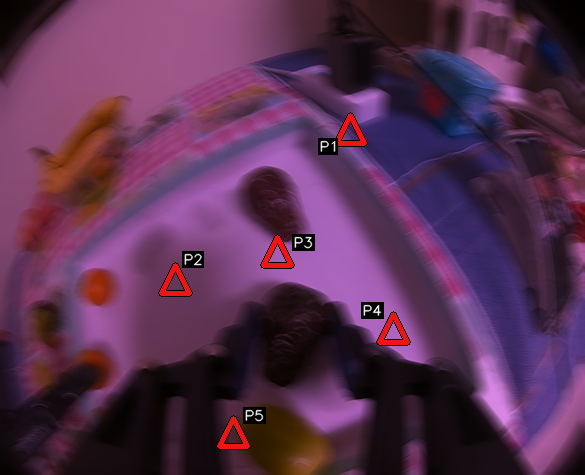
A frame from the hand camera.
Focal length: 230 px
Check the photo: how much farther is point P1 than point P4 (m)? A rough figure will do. 0.08 m
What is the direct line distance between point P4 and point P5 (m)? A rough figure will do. 0.12 m
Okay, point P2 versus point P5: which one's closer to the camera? point P5
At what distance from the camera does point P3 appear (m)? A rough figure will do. 0.15 m
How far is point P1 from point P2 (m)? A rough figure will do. 0.21 m
